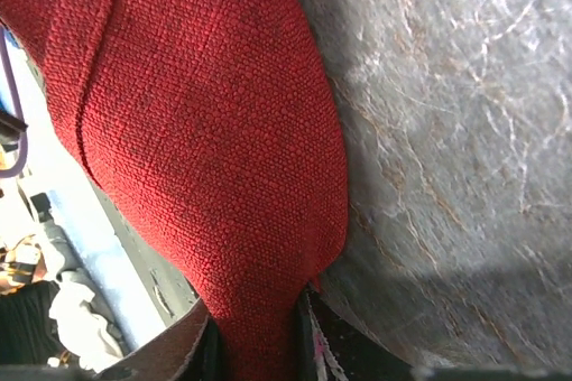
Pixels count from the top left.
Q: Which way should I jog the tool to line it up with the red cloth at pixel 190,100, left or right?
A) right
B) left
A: B)
